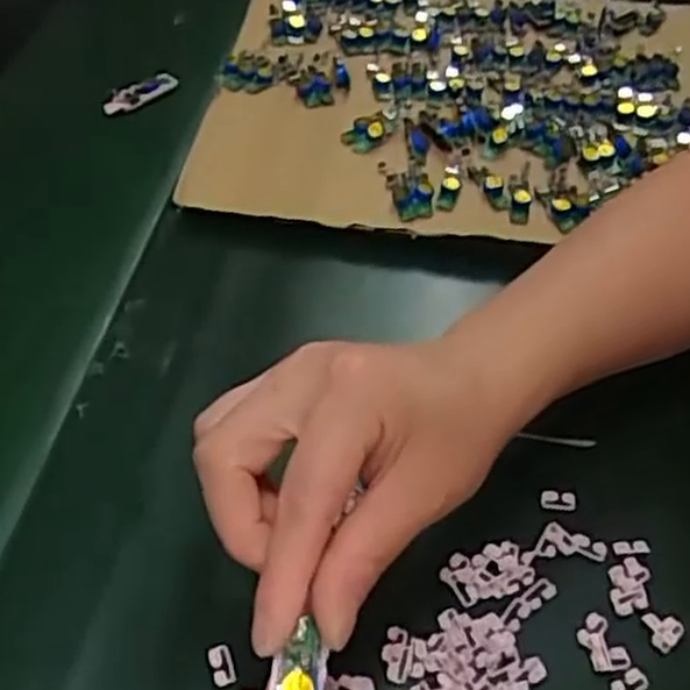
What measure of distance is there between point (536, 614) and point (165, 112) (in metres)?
0.421

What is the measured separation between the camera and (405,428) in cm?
28.7

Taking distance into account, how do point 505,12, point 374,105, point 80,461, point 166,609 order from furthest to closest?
1. point 505,12
2. point 374,105
3. point 80,461
4. point 166,609

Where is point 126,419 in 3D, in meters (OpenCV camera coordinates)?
(-0.105, 0.035, 0.427)

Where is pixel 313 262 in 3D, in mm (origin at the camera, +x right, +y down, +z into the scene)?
(-18, -48, 504)

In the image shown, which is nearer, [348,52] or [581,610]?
[581,610]

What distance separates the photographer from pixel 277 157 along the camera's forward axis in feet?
1.772

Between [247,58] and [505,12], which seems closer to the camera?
[247,58]

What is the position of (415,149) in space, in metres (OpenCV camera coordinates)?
(0.044, -0.122, 0.547)

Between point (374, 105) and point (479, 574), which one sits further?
point (374, 105)

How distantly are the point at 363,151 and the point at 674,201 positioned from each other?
0.218 metres

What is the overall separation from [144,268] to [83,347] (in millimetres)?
59

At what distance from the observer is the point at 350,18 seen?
2.144ft

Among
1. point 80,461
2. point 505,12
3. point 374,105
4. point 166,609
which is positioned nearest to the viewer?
point 166,609

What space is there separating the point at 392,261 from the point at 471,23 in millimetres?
254

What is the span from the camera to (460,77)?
1.987ft

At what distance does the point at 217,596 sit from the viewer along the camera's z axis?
36.6 cm

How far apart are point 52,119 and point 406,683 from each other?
0.424 metres

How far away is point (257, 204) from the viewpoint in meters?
0.513

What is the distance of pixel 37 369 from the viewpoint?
1.463 feet

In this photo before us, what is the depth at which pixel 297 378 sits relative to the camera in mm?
296

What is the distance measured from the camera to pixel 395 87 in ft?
1.935
